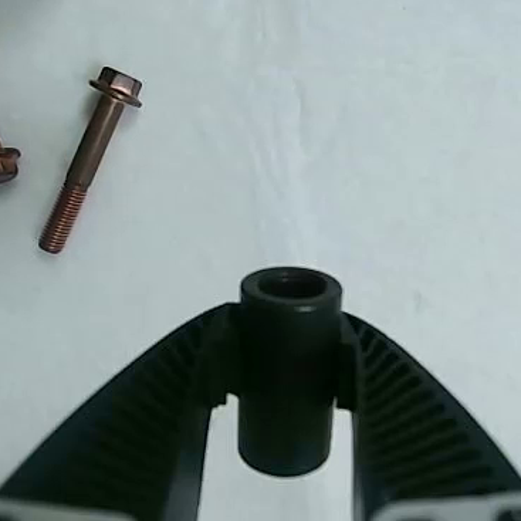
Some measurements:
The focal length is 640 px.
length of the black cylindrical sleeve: 43 millimeters
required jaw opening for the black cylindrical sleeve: 19 millimeters
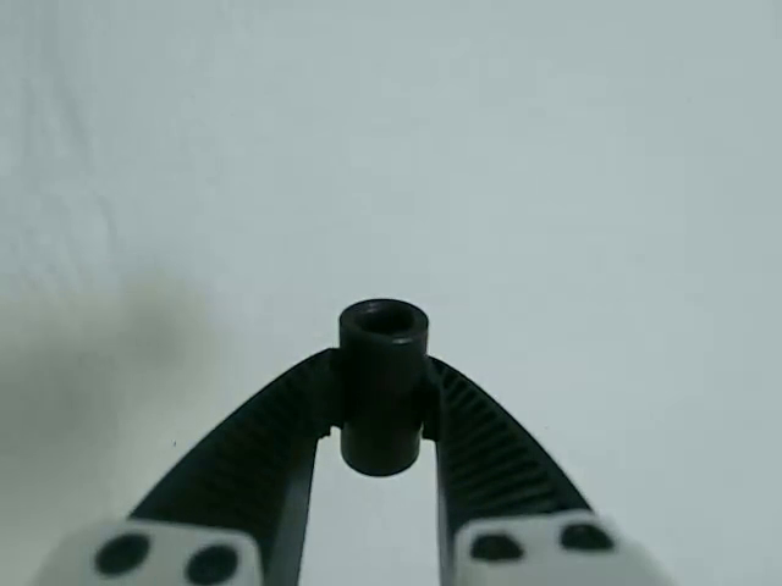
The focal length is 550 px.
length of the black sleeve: 43 millimeters
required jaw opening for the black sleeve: 21 millimeters
